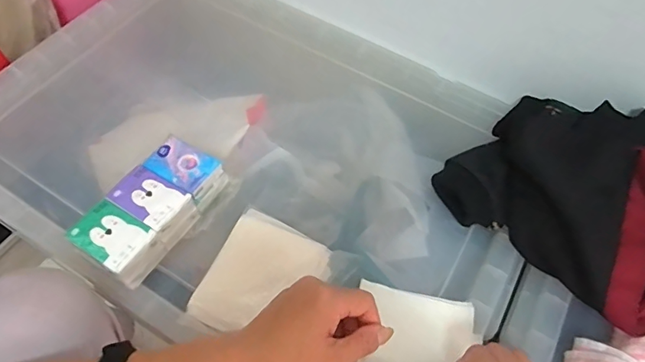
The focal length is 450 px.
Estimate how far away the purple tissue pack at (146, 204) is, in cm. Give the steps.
Endpoints: (123, 178), (193, 224)
Actual size ≈ 9.0 cm
Size in the image = √((193 − 123)² + (224 − 178)²) = 84 px
Depth = focal length × actual size ÷ size in the image = 450 × 9.0 ÷ 84 = 48.2 cm
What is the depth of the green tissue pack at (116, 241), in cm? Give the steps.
Endpoints: (84, 215), (142, 256)
Actual size ≈ 7.3 cm
Size in the image = √((142 − 84)² + (256 − 215)²) = 71 px
Depth = focal length × actual size ÷ size in the image = 450 × 7.3 ÷ 71 = 46.3 cm
